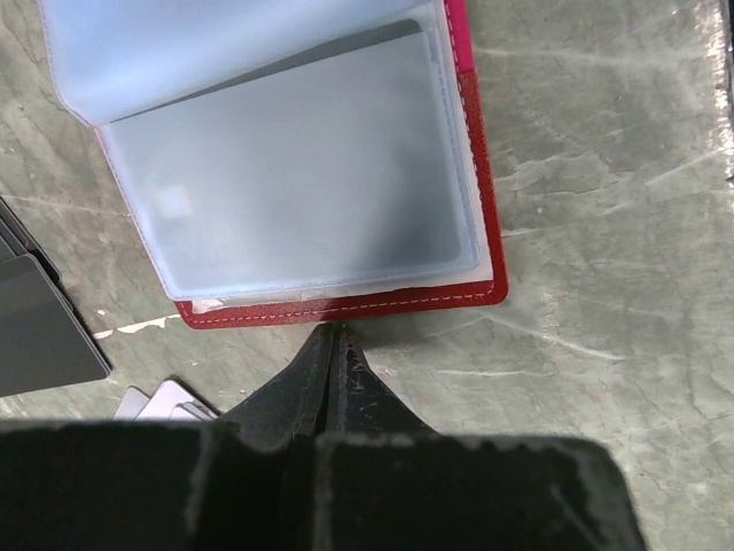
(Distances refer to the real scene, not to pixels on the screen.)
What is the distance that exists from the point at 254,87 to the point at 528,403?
0.372 ft

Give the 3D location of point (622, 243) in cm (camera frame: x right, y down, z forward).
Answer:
(6.1, -0.7, 11.8)

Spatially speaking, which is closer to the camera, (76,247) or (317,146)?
(317,146)

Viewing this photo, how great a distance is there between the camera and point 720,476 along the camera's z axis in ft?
0.46

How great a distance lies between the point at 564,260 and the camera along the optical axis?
12.4 cm

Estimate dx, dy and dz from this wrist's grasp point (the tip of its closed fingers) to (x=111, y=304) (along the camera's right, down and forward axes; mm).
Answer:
(-82, -8, 25)

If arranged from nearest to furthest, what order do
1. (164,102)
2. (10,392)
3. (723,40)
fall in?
(723,40), (164,102), (10,392)

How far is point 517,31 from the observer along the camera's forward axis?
10.5 centimetres

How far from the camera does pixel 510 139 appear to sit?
0.12 meters

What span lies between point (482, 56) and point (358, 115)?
0.098 feet

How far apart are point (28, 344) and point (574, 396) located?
20.0 centimetres

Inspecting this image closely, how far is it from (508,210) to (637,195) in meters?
0.03

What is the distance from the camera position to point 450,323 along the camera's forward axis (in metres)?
0.14

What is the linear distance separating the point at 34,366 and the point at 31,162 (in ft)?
0.29

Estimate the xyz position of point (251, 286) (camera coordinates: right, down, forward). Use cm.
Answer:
(-3.2, 0.3, 13.9)

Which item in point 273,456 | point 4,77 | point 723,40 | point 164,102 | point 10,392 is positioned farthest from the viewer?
point 10,392

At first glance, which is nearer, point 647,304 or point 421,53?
point 421,53

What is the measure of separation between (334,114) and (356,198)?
2.0 cm

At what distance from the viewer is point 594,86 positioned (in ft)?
0.35

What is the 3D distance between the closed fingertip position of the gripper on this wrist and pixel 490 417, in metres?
0.05

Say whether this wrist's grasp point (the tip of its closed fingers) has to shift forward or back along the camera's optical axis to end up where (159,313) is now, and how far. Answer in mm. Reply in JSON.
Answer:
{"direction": "forward", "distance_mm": 20}

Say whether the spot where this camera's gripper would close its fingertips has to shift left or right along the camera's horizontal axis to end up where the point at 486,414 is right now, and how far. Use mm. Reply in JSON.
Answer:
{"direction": "right", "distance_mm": 45}

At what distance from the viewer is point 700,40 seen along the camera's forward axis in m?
0.10

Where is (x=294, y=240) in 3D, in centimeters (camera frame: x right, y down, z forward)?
(-1.9, -0.9, 12.9)

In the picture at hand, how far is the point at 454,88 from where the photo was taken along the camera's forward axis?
0.10 metres

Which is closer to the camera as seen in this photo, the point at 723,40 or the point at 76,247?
the point at 723,40

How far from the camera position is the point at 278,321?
0.510 ft
